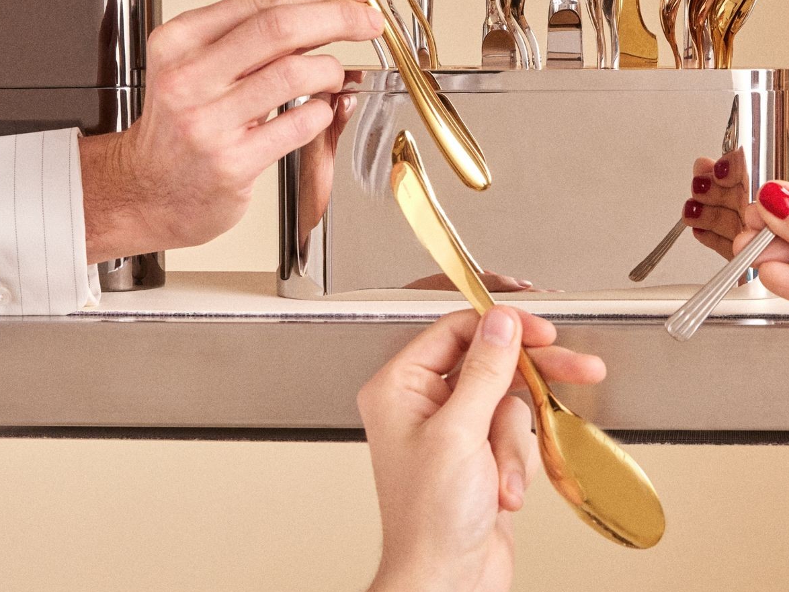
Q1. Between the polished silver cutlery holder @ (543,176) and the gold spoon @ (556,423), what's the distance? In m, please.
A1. Best guess: 0.124 m.

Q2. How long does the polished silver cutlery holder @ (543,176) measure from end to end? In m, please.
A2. 0.246 m.

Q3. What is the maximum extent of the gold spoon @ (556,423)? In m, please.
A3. About 0.206 m, I think.

